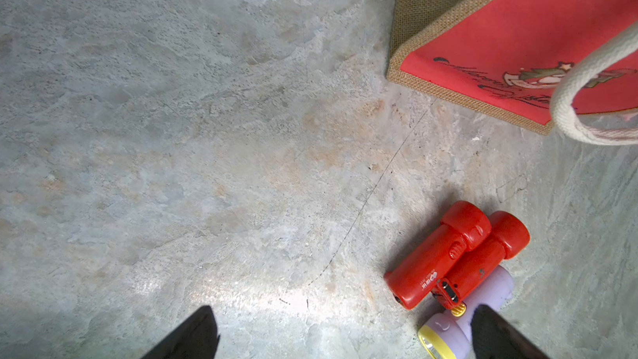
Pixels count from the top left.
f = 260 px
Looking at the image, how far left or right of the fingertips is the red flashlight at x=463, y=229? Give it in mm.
Right: 125 mm

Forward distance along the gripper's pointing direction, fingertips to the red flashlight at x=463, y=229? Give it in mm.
151 mm

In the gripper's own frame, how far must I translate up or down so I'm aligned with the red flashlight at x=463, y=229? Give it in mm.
Down: 90 mm

